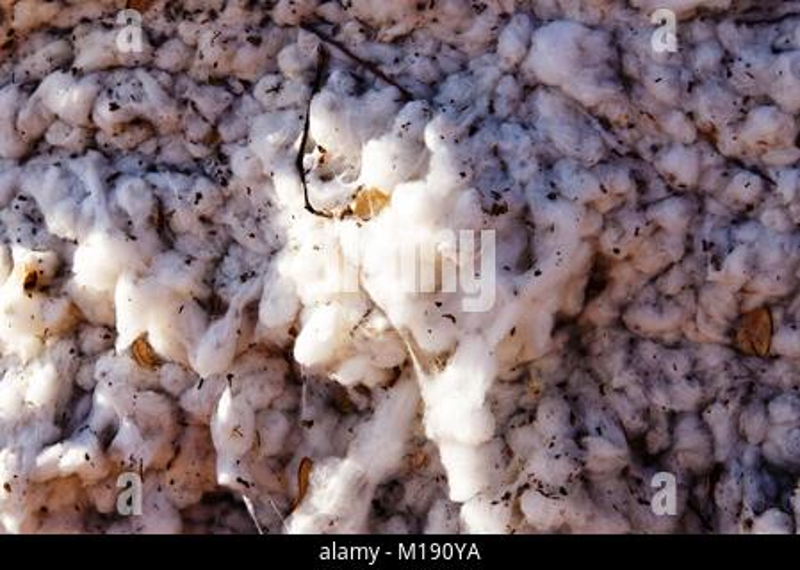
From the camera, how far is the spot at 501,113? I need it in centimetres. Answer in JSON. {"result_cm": 72.2}
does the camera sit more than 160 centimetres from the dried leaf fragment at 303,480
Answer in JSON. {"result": false}
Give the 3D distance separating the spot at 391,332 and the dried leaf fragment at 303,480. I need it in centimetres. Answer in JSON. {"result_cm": 7.6}
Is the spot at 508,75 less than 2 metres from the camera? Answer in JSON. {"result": true}
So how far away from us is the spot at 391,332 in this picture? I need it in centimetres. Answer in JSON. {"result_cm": 70.6}
